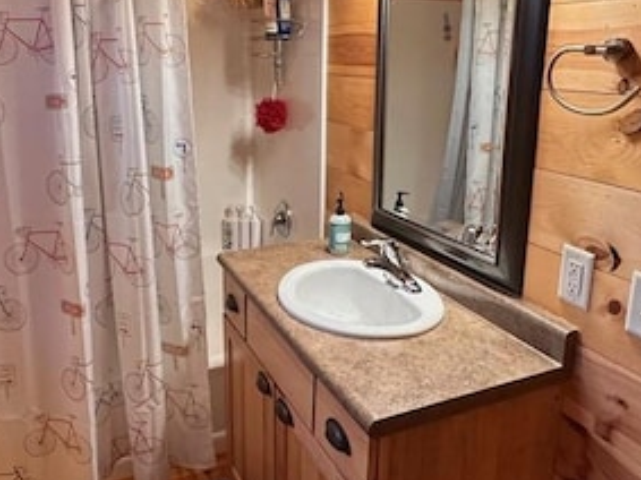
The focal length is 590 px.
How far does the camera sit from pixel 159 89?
1.78 m

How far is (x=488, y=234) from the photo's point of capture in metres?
1.36

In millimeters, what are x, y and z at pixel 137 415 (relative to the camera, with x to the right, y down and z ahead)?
(-618, 575, 1990)

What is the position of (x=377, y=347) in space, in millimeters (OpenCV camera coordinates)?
(113, 216, 1246)

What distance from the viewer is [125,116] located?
1734mm

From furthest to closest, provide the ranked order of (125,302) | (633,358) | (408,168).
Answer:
(125,302) → (408,168) → (633,358)

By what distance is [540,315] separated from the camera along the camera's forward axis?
1.24 m

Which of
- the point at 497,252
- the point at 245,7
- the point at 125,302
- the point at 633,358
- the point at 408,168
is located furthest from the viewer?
the point at 245,7

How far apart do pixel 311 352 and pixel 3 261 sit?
3.55 ft

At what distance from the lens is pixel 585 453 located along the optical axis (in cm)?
122

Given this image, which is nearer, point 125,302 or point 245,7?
point 125,302

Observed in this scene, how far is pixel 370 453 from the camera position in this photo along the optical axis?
3.45 feet

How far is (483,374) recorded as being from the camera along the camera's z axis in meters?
1.16

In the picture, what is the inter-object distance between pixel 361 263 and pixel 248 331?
0.37 meters

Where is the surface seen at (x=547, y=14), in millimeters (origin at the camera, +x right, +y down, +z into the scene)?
(434, -439, 1115)

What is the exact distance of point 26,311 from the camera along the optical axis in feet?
5.91

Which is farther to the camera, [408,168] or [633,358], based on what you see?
[408,168]

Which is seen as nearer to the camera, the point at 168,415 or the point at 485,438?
the point at 485,438

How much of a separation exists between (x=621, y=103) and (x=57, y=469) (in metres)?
1.93

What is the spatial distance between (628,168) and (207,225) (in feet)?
5.95

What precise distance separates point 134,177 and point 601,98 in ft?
4.30

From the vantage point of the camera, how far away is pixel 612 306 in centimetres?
110

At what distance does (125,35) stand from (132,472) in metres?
1.51
